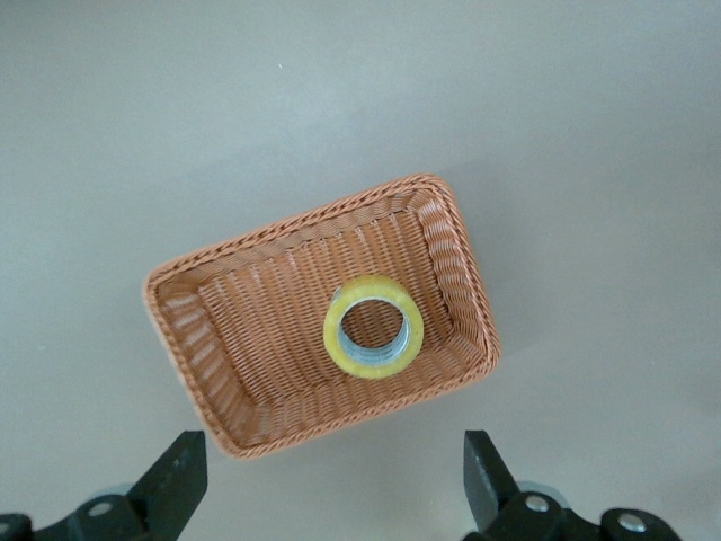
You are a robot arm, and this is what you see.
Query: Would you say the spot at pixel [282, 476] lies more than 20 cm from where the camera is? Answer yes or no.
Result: Yes.
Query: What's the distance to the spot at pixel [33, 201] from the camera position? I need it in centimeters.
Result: 48.1 cm.
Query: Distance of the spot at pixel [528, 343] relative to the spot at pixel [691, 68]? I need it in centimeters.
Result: 36.4 cm.
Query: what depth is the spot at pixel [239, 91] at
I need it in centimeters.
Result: 47.1 cm.
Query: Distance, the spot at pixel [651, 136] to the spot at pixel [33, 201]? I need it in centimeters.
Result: 70.8 cm.
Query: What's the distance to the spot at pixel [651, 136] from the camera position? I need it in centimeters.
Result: 50.4 cm.
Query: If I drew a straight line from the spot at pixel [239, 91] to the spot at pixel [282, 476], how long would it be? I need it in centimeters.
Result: 46.7 cm.
